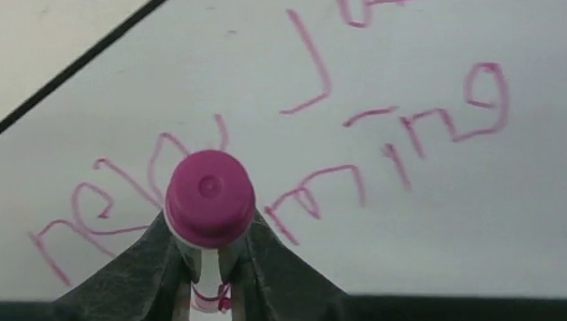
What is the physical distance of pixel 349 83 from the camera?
0.275 meters

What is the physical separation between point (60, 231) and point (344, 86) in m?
0.179

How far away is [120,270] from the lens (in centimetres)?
8.9

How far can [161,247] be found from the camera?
0.333 ft

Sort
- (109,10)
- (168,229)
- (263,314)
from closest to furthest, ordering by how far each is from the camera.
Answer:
(263,314) < (168,229) < (109,10)

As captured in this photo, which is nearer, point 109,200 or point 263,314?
point 263,314

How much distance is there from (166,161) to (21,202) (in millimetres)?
90

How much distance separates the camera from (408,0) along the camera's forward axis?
0.860ft

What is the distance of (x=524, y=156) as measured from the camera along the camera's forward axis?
28.8 cm

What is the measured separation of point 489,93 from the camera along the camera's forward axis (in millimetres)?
278

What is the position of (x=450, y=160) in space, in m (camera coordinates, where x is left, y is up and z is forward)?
(-0.085, 0.000, 0.289)

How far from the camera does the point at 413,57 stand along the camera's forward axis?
0.890 feet

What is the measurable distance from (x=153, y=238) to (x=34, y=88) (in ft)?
1.522

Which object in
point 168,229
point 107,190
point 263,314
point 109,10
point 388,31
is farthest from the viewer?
point 109,10

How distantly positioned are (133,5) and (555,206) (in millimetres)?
374

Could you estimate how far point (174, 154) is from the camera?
287 mm

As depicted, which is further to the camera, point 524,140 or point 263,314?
point 524,140

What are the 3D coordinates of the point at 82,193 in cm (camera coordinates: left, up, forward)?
(11.3, -1.9, 29.3)

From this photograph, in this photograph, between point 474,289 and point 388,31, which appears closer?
point 388,31

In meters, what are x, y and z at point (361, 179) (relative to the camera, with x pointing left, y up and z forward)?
(-0.040, -0.010, 0.292)

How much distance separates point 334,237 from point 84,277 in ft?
0.485

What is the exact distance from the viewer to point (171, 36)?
26.6cm

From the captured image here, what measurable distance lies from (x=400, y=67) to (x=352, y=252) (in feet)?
0.341
